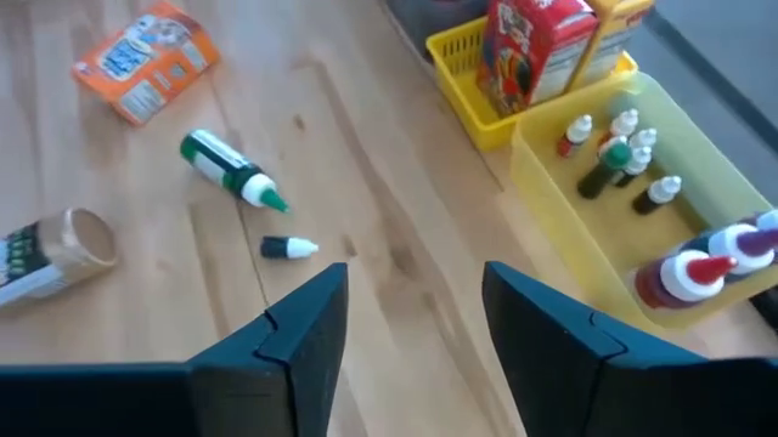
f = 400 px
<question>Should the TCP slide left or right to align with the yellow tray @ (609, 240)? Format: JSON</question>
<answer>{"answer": "right"}</answer>
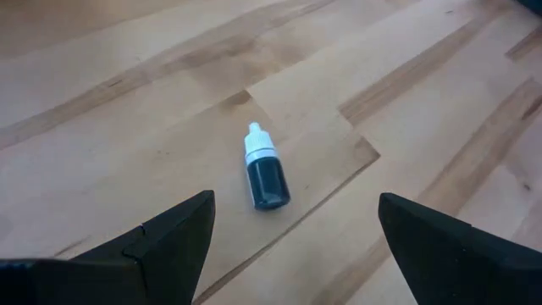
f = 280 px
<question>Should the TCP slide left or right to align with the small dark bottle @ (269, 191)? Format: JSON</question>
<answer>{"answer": "left"}</answer>
